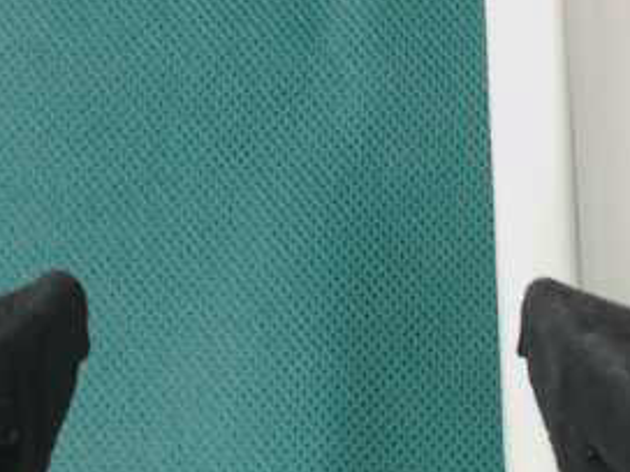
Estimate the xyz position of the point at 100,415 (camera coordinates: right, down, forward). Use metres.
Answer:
(-0.032, 0.027, 0.222)

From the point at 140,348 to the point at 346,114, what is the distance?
1.90 inches

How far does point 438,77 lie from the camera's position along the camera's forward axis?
236 millimetres

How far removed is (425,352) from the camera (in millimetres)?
228

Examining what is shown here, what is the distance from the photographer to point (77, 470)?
0.221 m

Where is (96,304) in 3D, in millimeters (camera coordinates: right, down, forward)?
(-33, 10, 226)

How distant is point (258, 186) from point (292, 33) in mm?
25

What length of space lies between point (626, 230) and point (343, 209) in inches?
1.73

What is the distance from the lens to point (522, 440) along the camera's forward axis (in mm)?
187

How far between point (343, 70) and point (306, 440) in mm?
58

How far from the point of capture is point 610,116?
0.236 meters

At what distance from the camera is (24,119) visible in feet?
0.758

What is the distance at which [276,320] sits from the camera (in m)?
0.227

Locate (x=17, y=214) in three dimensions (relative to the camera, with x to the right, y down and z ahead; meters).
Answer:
(-0.045, -0.003, 0.228)

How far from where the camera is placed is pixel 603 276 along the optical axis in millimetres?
231

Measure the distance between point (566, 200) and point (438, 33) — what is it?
0.183ft

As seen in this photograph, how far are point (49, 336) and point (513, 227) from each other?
0.234 feet

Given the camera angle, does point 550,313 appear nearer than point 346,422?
Yes

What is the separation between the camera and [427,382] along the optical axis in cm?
22.6

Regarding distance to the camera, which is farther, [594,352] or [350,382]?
[350,382]

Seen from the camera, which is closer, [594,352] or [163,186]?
[594,352]
